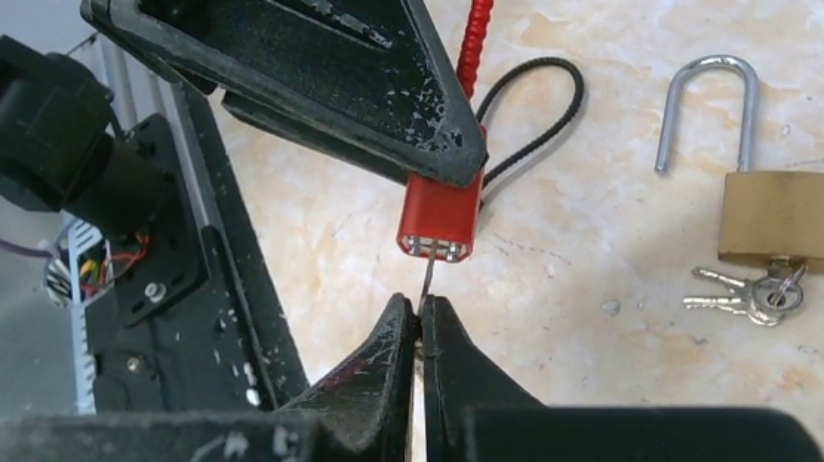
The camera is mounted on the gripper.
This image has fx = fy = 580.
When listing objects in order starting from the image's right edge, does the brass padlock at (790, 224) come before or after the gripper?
before

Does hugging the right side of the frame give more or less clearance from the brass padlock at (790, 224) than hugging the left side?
less

